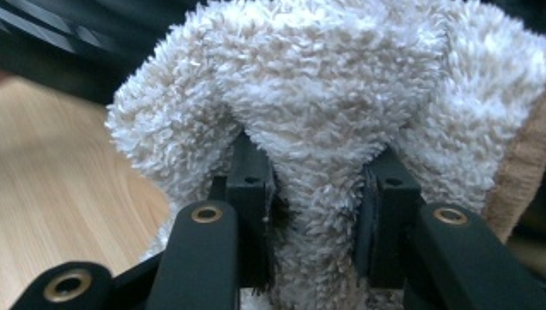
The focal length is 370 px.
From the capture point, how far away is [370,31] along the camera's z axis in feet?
0.274

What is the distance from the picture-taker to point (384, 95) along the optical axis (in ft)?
0.287

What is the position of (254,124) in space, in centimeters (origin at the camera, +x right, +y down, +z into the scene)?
(-0.5, -0.8, 9.1)

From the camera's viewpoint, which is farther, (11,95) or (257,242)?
(11,95)

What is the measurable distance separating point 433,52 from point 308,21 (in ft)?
0.105

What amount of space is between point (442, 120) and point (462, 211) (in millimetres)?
30

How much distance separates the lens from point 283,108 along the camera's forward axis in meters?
0.087

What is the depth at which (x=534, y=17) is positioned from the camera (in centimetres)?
151.6

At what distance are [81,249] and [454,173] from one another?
0.876 ft

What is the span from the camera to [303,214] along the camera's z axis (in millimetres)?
91

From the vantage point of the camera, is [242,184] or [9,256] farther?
[9,256]

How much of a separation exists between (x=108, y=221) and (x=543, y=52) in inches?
11.42

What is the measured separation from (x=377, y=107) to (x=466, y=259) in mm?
40

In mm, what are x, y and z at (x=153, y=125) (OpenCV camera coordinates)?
(-30, -7, 94)

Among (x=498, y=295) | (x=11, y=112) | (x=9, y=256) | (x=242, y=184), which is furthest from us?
(x=11, y=112)

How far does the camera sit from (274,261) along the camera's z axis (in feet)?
0.297

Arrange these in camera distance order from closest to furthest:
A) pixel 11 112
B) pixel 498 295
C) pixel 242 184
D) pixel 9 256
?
pixel 498 295, pixel 242 184, pixel 9 256, pixel 11 112

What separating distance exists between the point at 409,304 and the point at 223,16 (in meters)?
0.076

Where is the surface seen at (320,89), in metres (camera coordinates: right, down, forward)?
(0.011, -0.015, 0.085)

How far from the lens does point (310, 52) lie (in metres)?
0.084

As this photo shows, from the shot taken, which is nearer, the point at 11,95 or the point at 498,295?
the point at 498,295

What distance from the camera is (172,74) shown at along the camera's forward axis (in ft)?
0.296

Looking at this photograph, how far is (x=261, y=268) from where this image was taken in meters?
0.081
